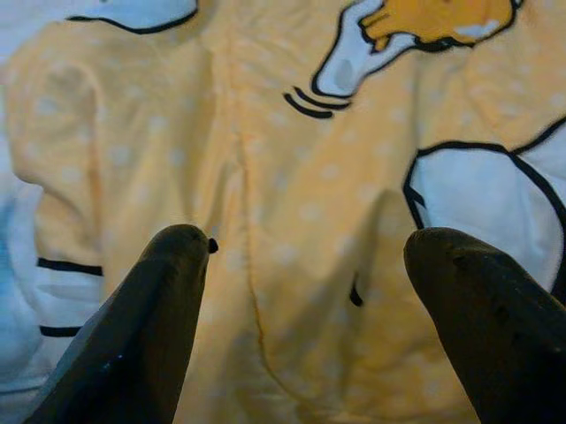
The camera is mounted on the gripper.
Question: Check whether the distance from the camera to the spot at (40, 82) exceeds 400 mm.
Answer: No

Question: Estimate the distance from the camera to the spot at (453, 187). Give it in mm. No need to be exact.
Answer: It's roughly 196 mm from the lens.

Question: I'd like to know the distance between the spot at (450, 251) and the spot at (125, 261). Give it in mm. No need to be exact.
Answer: Close to 154 mm.

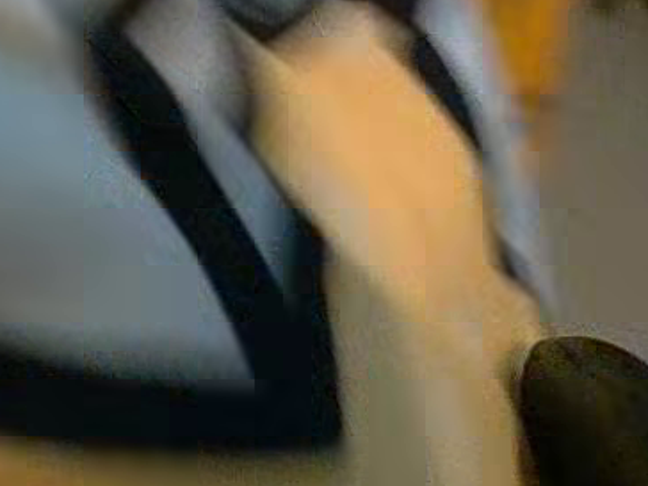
Question: Check whether the distance from the camera to the spot at (333, 11) exceeds 200 mm.
Answer: No

Question: Estimate the distance from the camera to the spot at (615, 362). Give it in mm. No need to be exact.
Answer: It's roughly 89 mm from the lens.

Question: I'd like to know the distance between the spot at (520, 362) and the spot at (615, 362). Give it in mm. No need to be exact.
Answer: Close to 13 mm.

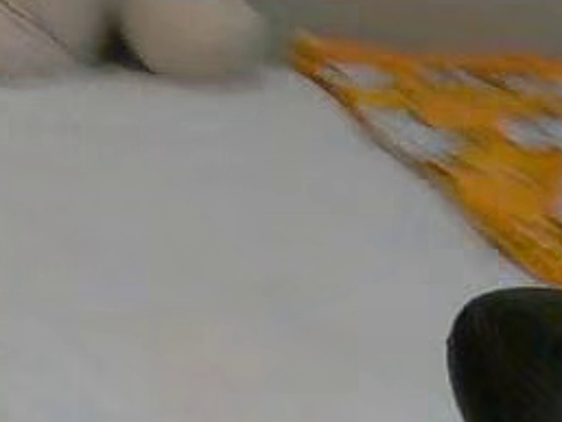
Question: Check whether the distance from the camera to the spot at (134, 300) exceeds 400 mm.
Answer: Yes

Question: Estimate the distance from the camera to the spot at (27, 125). Give it in mm. No need to be exact.
Answer: It's roughly 896 mm from the lens.

Question: I'd like to know the distance between the spot at (162, 256) and the spot at (88, 123). Give it in mm. No need to be exact.
Answer: Close to 322 mm.

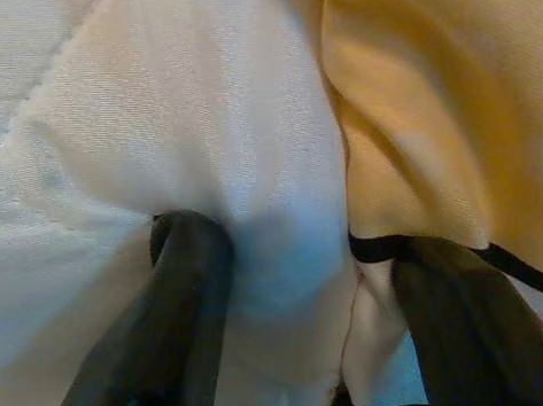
Question: Check whether the distance from the camera to the spot at (475, 306) exceeds 110 mm.
Answer: No

Question: Estimate the distance from the camera to the spot at (379, 194). Give it in mm. No need to be exact.
Answer: It's roughly 91 mm from the lens.

Question: I'd like to know the distance between the spot at (231, 182) and the spot at (64, 57). Give it in mm. No need to be exact.
Answer: Close to 35 mm.

